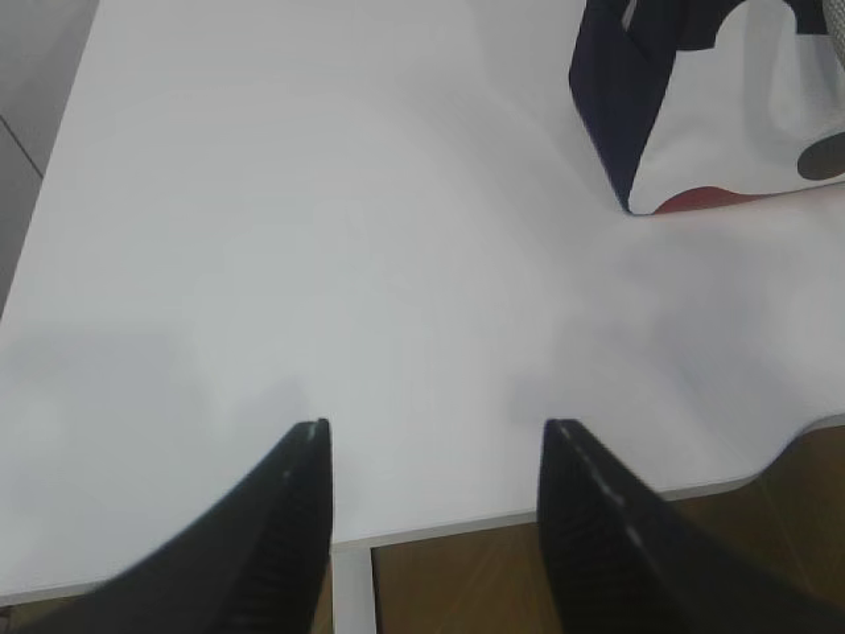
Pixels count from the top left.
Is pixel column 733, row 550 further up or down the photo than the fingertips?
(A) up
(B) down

(B)

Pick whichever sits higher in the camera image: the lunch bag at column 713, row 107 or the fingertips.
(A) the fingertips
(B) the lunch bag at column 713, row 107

(B)

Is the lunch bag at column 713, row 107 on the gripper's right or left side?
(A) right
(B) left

(A)

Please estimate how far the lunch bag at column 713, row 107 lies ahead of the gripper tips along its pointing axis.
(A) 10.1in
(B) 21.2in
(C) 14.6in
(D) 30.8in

(A)

